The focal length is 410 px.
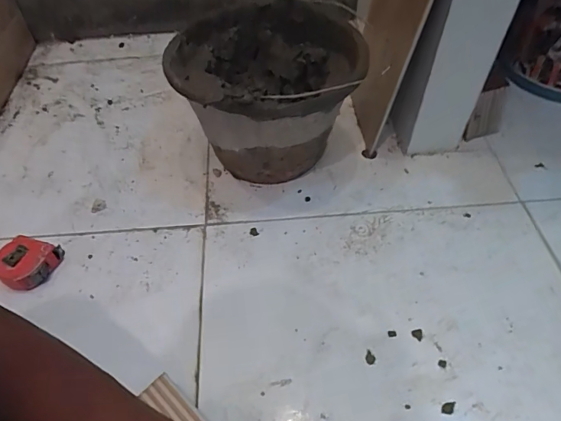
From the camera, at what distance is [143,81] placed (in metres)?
0.889

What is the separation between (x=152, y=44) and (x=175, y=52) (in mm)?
433

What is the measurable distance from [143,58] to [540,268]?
89.0 centimetres

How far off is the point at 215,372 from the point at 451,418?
0.914ft

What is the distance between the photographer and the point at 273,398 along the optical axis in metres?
0.487

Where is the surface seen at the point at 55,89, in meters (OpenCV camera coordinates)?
(-0.498, -0.268, 0.904)

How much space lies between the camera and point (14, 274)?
0.562 m

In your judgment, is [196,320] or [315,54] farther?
[315,54]

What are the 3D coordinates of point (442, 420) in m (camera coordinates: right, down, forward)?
(0.182, 0.236, 0.471)

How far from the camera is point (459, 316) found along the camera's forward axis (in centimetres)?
54.8

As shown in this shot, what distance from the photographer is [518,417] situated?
18.60 inches

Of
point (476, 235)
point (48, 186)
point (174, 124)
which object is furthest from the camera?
point (174, 124)

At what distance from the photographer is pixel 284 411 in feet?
1.564

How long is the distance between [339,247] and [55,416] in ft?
1.367

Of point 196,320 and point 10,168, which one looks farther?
point 10,168

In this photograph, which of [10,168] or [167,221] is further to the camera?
[10,168]

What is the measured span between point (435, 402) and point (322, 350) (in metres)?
0.140

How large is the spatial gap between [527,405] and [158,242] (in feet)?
1.718

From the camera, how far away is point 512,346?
0.524m

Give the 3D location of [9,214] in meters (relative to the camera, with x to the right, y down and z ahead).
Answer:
(-0.446, 0.007, 0.664)

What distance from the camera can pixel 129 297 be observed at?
1.885 feet

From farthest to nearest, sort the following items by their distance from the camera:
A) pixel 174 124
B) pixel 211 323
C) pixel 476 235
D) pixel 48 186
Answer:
pixel 174 124 → pixel 48 186 → pixel 476 235 → pixel 211 323

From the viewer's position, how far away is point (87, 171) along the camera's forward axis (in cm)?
73.1
